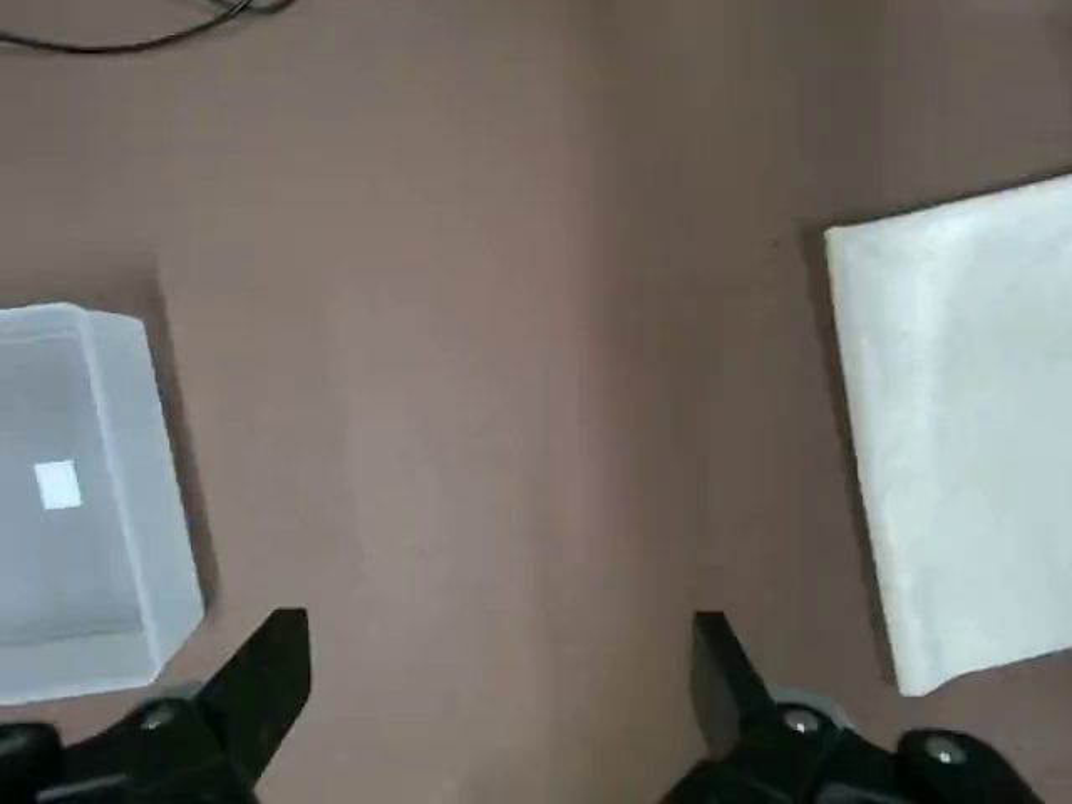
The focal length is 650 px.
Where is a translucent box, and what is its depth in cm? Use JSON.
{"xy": [103, 603], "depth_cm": 62.7}
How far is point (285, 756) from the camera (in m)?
0.656
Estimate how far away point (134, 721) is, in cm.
9.5
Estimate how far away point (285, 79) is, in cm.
58.2
